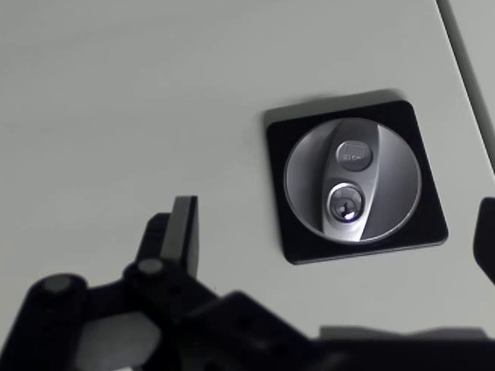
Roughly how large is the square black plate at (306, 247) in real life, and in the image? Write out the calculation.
True size ≈ 8.7 cm
Edges: (274, 194), (430, 170)
Size in pixels = √((430 − 274)² + (194 − 170)²) = 158 px
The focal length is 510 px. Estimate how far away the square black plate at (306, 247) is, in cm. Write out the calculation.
Depth = focal length × true size ÷ size in pixels = 510 × 8.7 ÷ 158 = 28.1 cm
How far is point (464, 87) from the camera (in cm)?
30.2
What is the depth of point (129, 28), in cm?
36.0
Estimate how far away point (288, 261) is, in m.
0.279
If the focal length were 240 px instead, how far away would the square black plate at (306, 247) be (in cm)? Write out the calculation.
Depth = focal length × true size ÷ size in pixels = 240 × 8.7 ÷ 158 = 13.2 cm
